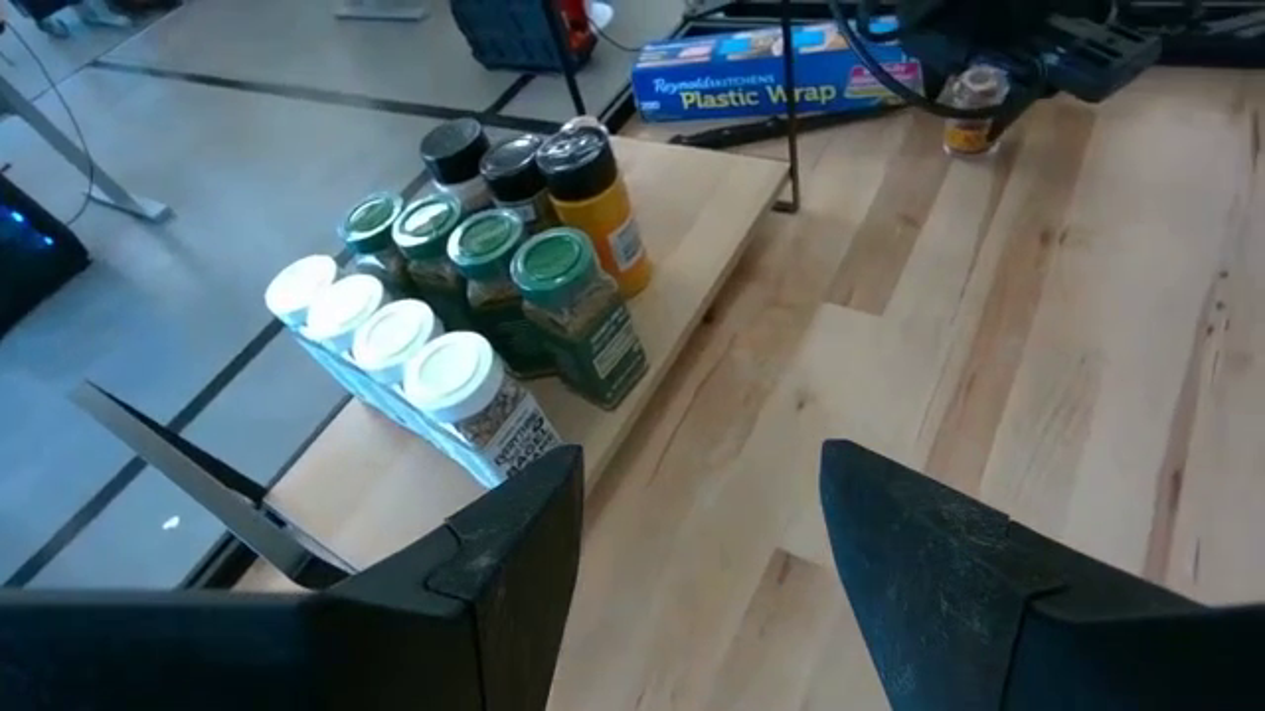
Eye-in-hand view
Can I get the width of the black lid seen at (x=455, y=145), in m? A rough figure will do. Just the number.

0.04

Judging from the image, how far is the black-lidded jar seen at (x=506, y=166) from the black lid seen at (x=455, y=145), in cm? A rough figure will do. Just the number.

5

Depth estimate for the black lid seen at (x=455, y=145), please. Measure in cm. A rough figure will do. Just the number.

41

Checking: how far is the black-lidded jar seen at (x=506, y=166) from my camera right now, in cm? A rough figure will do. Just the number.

39

